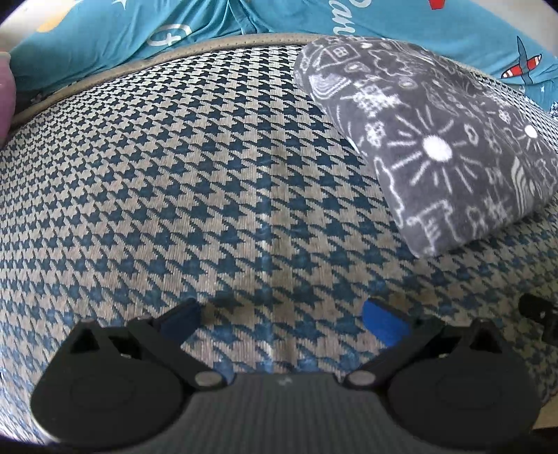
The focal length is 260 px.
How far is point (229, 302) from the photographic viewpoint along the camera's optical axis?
0.483 feet

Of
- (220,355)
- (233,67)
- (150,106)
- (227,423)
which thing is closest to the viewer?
(227,423)

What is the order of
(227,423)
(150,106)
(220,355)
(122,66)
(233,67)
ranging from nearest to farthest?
(227,423) → (220,355) → (150,106) → (233,67) → (122,66)

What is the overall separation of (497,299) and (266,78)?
1.055ft

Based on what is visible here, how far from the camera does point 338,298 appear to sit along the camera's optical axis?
15.0 cm

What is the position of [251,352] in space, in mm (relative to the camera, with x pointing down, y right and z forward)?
(64, -19, 135)

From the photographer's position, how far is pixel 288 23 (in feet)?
0.969

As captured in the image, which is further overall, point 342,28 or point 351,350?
point 342,28

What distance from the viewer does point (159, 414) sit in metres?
0.044

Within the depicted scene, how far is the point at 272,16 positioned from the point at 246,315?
408 millimetres

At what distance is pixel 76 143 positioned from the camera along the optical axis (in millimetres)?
223

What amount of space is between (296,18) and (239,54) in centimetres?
11.0

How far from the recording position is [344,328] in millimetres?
142

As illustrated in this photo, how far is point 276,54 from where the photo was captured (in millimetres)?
294

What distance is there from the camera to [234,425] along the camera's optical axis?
0.044m

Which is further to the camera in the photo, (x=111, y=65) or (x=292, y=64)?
(x=111, y=65)

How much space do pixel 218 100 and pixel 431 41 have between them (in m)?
0.367

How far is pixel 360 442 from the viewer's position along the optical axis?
0.126ft

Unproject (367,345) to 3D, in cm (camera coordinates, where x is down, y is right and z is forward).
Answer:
(6.3, 4.8, 13.7)

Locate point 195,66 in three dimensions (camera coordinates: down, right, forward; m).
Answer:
(-0.238, -0.124, 0.284)

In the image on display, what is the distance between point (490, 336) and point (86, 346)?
146mm

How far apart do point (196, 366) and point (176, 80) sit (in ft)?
1.102

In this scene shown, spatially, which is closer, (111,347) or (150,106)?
(111,347)
